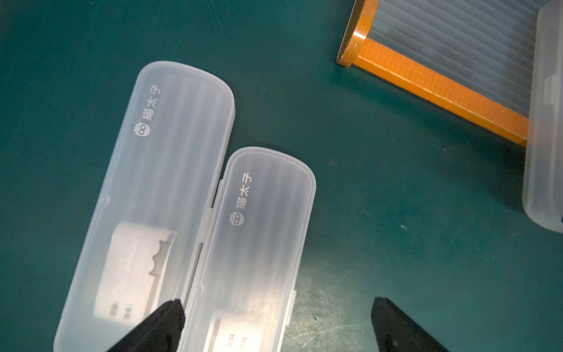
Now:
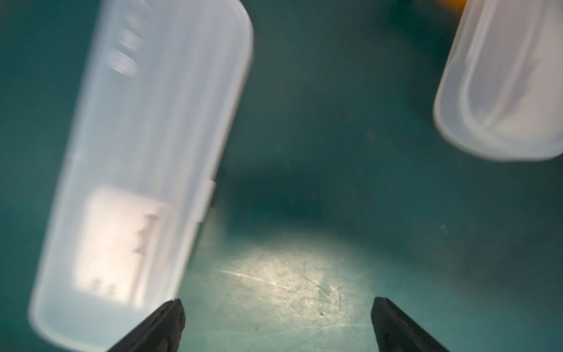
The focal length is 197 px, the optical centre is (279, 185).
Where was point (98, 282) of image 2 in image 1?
[115, 306]
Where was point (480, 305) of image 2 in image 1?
[453, 292]
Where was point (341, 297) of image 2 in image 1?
[330, 299]
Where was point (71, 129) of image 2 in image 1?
[100, 180]
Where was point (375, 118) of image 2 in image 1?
[332, 147]
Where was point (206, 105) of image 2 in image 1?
[205, 151]
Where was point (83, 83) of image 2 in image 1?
[111, 146]
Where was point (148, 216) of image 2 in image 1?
[160, 242]
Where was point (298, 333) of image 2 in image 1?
[296, 341]
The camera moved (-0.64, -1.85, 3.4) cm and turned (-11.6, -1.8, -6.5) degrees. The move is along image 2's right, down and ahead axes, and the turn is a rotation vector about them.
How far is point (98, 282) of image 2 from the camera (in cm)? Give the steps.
Same point in image 1: (115, 306)
Lens distortion: small, but non-square pixels can throw off triangulation
Depth by eye ≈ 12.1 cm
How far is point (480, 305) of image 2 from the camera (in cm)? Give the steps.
Same point in image 1: (453, 292)
Lens distortion: small, but non-square pixels can throw off triangulation
Depth by eye ≈ 16.1 cm
